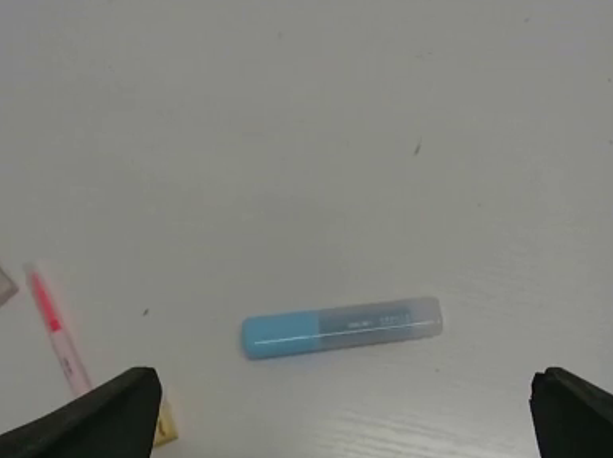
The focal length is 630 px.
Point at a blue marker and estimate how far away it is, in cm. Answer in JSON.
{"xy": [398, 320], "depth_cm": 37.1}
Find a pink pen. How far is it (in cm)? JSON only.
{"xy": [59, 333], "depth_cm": 38.1}
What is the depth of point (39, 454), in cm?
9.3
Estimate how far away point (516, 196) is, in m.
0.402
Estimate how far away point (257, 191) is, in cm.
40.8
